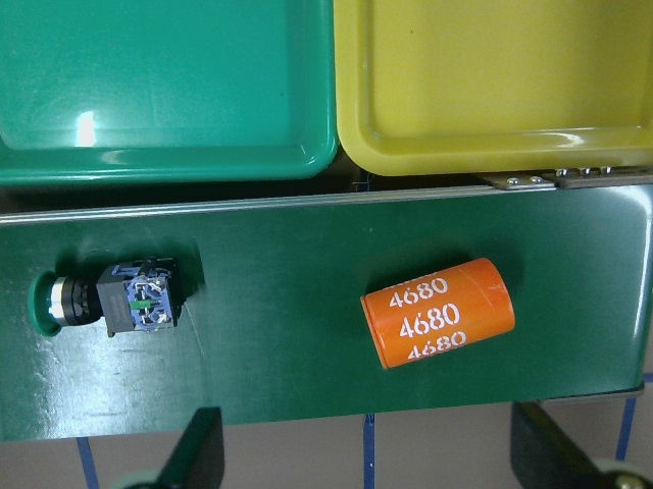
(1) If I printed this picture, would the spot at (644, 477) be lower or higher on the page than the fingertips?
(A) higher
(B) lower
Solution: (B) lower
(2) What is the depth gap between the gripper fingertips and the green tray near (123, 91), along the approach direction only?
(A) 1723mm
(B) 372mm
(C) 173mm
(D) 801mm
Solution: (C) 173mm
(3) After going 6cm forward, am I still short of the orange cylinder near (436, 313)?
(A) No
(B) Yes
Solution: (B) Yes
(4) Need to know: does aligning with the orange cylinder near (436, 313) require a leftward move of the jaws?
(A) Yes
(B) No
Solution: (B) No
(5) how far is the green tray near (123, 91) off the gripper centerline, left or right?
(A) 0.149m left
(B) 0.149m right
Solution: (A) 0.149m left
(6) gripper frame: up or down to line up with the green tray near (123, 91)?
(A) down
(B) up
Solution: (B) up
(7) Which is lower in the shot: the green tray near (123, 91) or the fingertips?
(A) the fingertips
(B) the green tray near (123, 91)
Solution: (A) the fingertips
